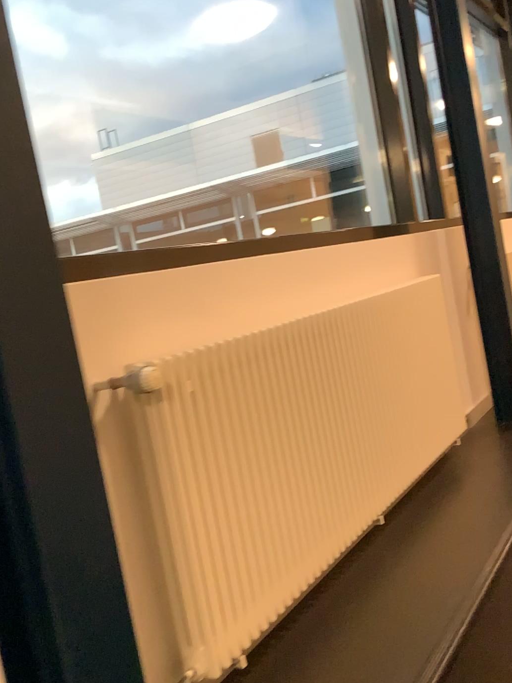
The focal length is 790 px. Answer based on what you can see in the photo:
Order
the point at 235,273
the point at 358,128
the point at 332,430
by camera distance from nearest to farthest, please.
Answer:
1. the point at 235,273
2. the point at 332,430
3. the point at 358,128

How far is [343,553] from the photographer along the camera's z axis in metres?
2.64

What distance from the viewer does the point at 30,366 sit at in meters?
1.21

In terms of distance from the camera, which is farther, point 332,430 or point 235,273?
point 332,430

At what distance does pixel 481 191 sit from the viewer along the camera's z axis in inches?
161

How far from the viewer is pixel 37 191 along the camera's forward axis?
1.24 meters

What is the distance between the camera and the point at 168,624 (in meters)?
1.83

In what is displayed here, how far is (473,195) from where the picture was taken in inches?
160

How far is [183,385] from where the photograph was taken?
188cm

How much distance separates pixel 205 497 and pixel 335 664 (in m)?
0.53

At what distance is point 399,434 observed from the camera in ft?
9.93

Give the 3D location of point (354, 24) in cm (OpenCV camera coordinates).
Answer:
(50, -161, 399)

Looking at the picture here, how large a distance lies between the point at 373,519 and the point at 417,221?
5.79 ft

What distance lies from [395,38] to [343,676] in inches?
123

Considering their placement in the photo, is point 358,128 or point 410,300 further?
point 358,128

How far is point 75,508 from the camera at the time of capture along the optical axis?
1.25 metres

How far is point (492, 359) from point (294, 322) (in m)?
2.00

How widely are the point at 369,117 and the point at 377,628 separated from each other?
8.69ft

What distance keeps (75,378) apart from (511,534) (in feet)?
6.36

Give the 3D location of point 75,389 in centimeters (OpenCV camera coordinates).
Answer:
(-29, 8, 127)

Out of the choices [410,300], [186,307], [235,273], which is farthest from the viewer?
[410,300]

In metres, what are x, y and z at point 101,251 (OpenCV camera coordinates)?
(-0.37, -0.22, 1.90)

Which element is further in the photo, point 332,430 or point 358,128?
point 358,128
